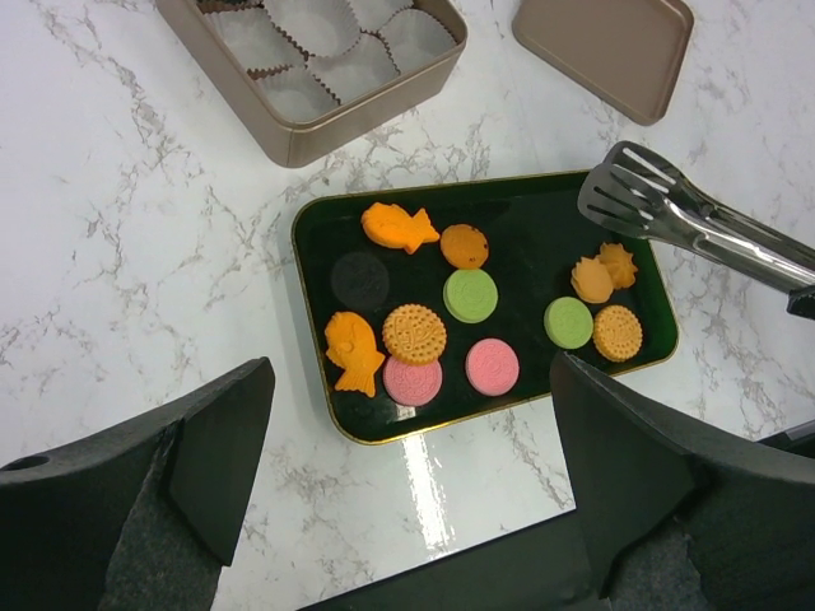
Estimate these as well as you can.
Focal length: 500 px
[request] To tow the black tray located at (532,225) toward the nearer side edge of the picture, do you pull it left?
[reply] no
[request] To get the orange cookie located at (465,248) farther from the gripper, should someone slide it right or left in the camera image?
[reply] right
